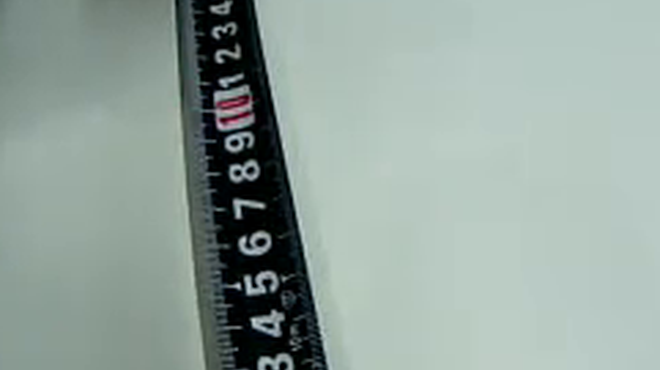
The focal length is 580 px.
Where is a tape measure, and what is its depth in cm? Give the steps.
Pixel: (256, 300)
Opposite edges: (196, 246), (295, 226)
Span in pixels = sqrt((295 - 196)^2 + (246 - 226)^2) = 101 px
Physical span ≈ 2.5 cm
Depth = focal length * physical span / span in pixels = 580 * 2.5 / 101 = 14.4 cm
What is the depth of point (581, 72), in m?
0.171
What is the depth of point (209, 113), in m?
0.159
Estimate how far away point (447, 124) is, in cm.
16.3
